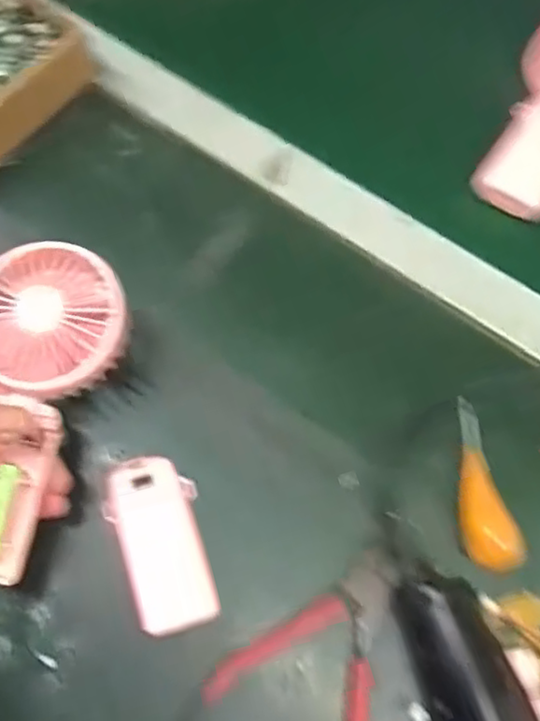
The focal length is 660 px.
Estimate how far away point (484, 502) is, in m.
0.387
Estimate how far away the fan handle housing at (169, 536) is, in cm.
39.4
